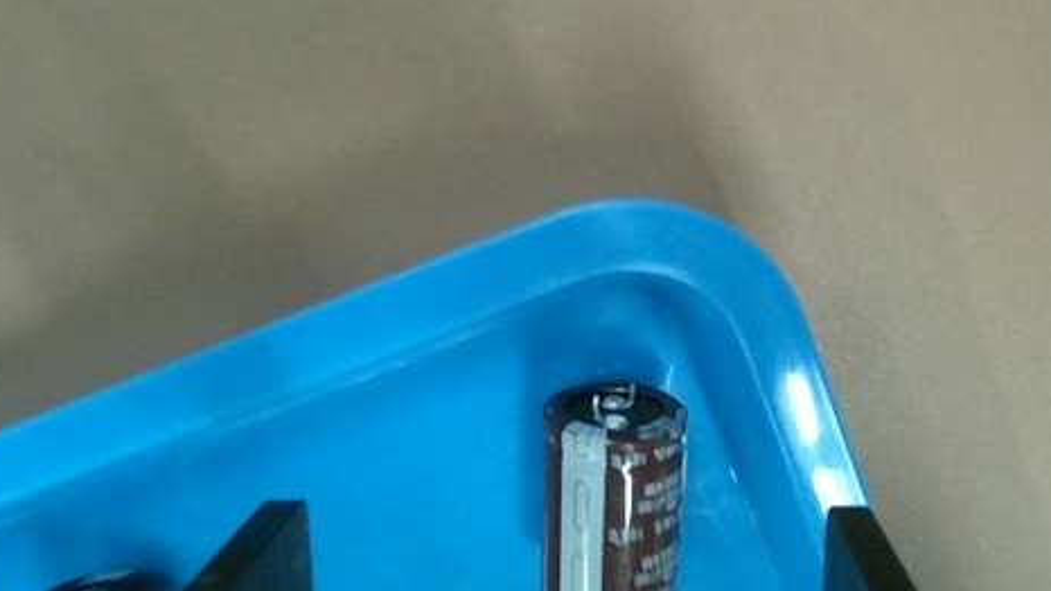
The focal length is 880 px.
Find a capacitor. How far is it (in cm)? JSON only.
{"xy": [612, 436], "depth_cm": 17.5}
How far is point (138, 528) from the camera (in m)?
0.196
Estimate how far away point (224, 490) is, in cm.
19.6
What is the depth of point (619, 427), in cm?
17.8
